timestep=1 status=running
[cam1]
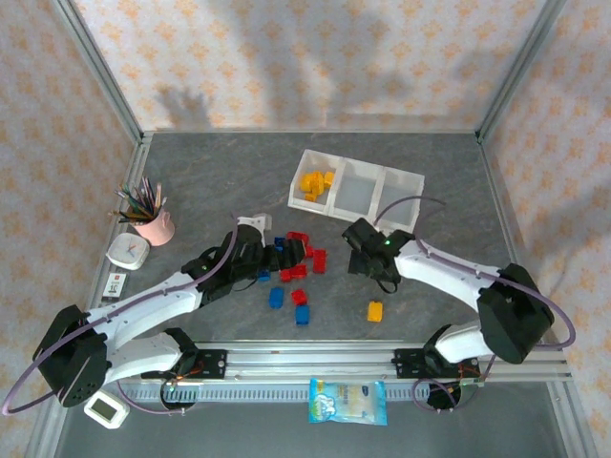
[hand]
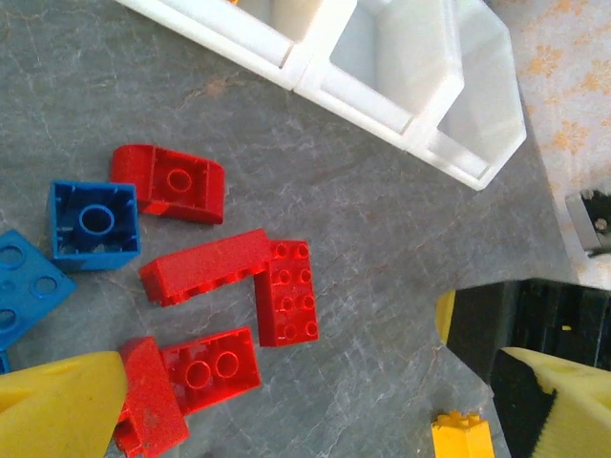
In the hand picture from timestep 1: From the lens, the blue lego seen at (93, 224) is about 6.4 inches away.
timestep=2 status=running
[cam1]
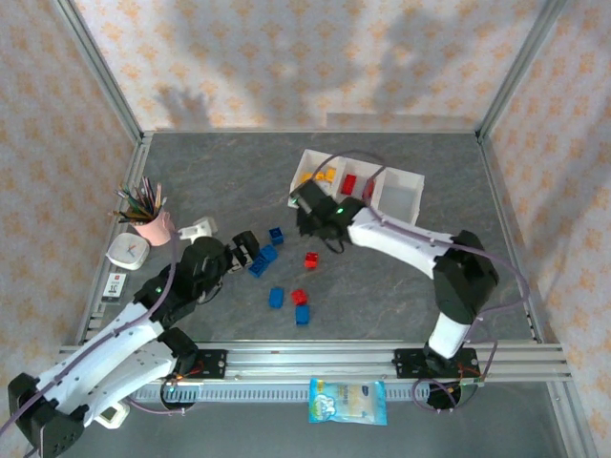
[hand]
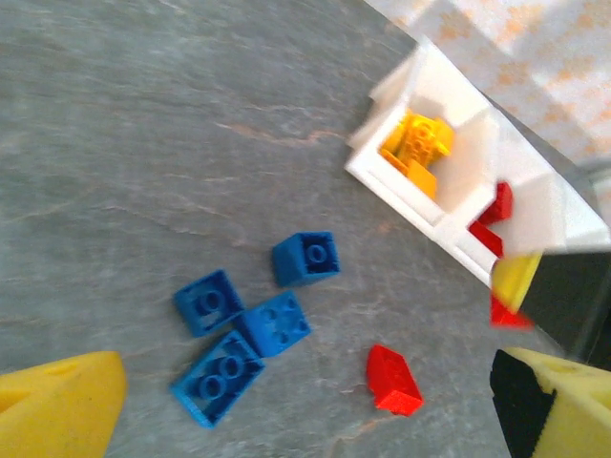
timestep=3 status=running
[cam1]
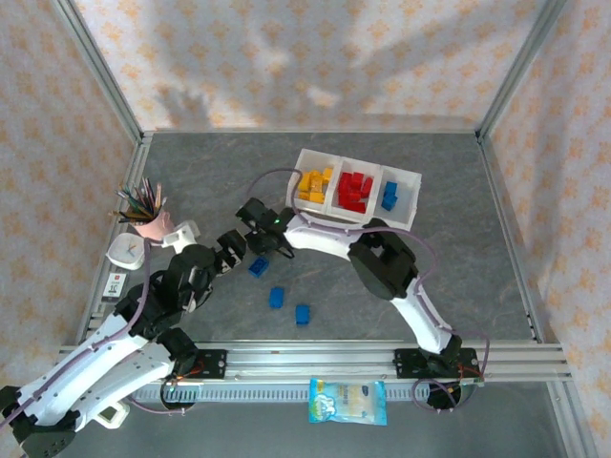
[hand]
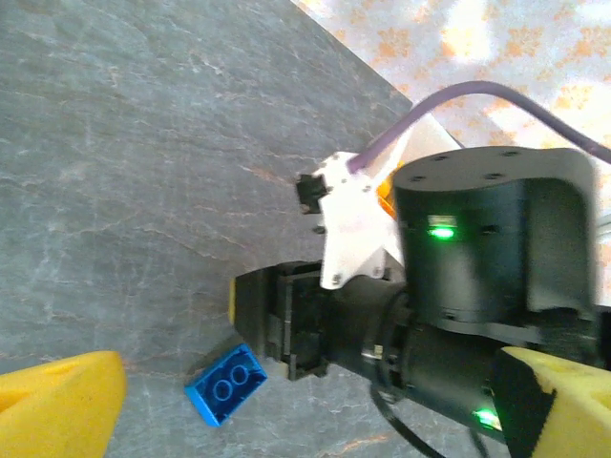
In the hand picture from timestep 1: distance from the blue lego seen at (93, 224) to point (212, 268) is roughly 2.3 inches
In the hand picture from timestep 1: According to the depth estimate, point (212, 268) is 7.5 inches from the camera.
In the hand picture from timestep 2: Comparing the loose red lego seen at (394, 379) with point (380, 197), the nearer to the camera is the loose red lego seen at (394, 379).
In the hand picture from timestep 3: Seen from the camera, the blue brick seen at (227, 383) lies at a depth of 10.2 inches.
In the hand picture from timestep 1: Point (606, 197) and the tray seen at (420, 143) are 5.6 inches apart.
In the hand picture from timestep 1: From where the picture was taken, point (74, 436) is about 3.1 inches away.
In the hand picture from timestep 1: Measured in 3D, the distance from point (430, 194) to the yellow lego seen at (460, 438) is 8.6 inches.
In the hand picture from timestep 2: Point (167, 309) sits 9.5 inches from the camera.
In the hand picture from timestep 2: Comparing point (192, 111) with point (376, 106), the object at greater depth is point (376, 106).
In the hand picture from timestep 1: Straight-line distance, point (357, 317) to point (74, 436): 8.8 inches.
